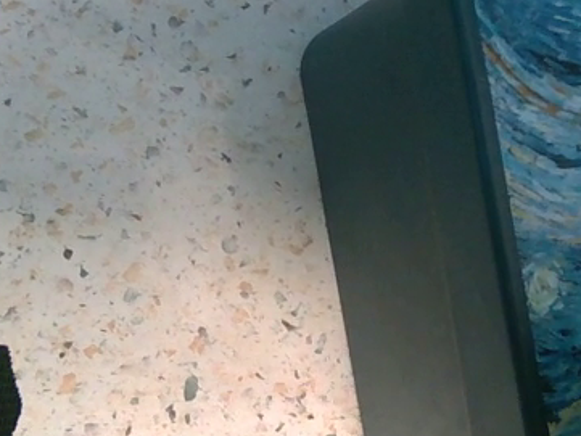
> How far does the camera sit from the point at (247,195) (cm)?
Close to 15.2 cm.
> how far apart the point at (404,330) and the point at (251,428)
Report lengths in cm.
Around 5.2 cm, point to point.
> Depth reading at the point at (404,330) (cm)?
Depth: 12.3 cm.
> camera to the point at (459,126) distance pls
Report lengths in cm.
I'd say 8.9 cm.
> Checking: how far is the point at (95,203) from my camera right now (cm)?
Depth: 14.1 cm.
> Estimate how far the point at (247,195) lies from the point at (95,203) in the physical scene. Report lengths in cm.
Approximately 3.5 cm.
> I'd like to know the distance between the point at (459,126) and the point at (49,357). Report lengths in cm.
It comes to 10.1 cm.
